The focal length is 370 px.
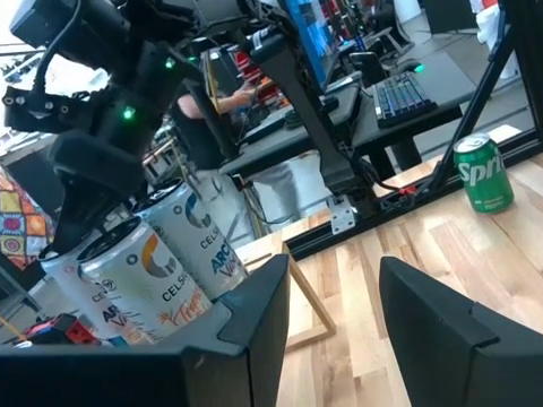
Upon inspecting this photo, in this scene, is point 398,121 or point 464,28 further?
point 464,28

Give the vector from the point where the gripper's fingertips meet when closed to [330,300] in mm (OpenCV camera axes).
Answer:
(82, 144, 505)

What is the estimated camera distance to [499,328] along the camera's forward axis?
0.196 feet

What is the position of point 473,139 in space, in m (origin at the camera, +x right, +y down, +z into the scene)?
(0.318, -0.101, 0.552)

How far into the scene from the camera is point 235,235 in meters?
3.24

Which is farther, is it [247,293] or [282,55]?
[282,55]

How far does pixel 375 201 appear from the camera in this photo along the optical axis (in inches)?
28.88

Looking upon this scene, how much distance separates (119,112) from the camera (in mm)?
328

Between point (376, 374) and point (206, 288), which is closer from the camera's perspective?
point (206, 288)

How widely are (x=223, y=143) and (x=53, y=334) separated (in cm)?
227.7

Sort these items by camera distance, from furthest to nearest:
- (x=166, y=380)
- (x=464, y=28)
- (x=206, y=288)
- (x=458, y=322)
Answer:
(x=464, y=28) > (x=206, y=288) > (x=458, y=322) > (x=166, y=380)

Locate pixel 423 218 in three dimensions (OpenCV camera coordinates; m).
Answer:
(0.284, 0.028, 0.660)

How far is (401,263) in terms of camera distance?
9.5cm

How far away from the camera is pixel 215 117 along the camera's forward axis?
1208 millimetres

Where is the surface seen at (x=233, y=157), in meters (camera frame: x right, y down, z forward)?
(-0.126, -0.155, 1.263)

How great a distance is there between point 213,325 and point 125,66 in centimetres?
32.7

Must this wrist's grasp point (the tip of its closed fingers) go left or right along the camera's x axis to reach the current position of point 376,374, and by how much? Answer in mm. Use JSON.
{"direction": "right", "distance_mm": 111}

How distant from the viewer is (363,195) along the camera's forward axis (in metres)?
0.72

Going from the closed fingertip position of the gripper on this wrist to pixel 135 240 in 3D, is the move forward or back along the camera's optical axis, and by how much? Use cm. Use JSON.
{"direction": "forward", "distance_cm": 16.8}

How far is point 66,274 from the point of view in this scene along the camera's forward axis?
0.31 m

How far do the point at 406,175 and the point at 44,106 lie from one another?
70.5cm

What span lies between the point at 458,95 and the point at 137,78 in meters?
0.86

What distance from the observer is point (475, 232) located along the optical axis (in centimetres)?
55.8

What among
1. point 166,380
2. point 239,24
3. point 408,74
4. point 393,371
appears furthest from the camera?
point 408,74

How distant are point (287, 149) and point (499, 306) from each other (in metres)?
0.78

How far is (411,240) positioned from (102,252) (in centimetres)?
51.1

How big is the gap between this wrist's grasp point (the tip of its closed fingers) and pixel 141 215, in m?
0.25
